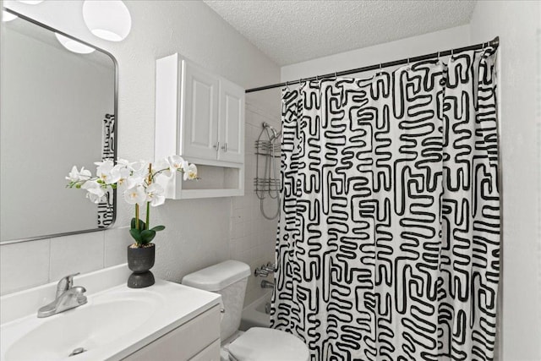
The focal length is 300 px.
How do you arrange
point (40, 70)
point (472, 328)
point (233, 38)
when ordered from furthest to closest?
point (233, 38) > point (472, 328) > point (40, 70)

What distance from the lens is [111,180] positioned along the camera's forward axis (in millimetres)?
1208

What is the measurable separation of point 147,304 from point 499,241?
1622 millimetres

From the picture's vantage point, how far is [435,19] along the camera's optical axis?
2188mm

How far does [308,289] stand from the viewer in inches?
74.2

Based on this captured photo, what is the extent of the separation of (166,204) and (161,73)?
71cm

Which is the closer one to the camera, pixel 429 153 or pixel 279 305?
pixel 429 153

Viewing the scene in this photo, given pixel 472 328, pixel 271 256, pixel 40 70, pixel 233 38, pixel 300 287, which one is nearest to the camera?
pixel 40 70

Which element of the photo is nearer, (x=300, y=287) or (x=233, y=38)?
(x=300, y=287)

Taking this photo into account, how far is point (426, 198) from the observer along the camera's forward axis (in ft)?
5.15

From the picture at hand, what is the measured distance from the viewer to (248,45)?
8.09 ft

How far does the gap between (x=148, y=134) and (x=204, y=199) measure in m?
0.57

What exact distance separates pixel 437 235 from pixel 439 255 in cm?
11

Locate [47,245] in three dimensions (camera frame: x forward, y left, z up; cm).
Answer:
(116, 87, -25)

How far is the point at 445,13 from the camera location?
2.10m

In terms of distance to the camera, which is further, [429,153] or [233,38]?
[233,38]

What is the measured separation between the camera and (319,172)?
1.88 meters

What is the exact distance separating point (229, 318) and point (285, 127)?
1262 mm

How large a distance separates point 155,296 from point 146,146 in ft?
2.47

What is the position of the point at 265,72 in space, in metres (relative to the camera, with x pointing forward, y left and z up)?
(2.72, 0.05, 1.00)

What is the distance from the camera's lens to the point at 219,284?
5.30ft

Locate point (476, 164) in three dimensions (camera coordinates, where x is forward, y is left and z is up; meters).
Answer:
(1.49, -1.04, 0.08)

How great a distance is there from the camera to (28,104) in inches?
43.8
